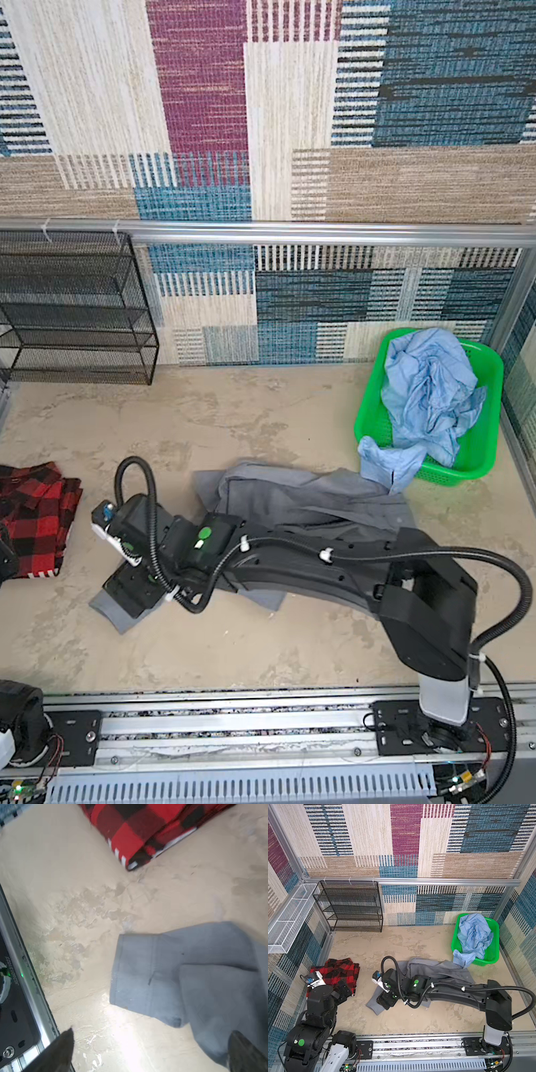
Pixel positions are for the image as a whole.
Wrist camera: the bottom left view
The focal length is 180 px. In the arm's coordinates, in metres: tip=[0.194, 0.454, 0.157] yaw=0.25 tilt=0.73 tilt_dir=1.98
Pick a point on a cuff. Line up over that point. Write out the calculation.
Cuff: at (138, 972)
Spot straight below the gripper: (164, 1015)
Gap right in the picture ≈ -0.026 m
Gap up in the picture ≈ 0.046 m
Picture right, in the arm's axes = (cos(yaw), sin(yaw)) = (cos(0.25), sin(0.25)) = (0.969, 0.247)
Picture up, in the arm's axes = (-sin(yaw), cos(yaw)) = (-0.247, 0.969)
Move = gap right × picture right + gap up × picture up = -0.026 × (0.969, 0.247) + 0.046 × (-0.247, 0.969) = (-0.037, 0.038) m
Target = tip + move = (0.194, 0.454) + (-0.037, 0.038) = (0.157, 0.492) m
Length of the move = √((-0.037)² + 0.038²) = 0.053 m
Already lined up (within 0.02 m)? 0.053 ≥ 0.02, so no
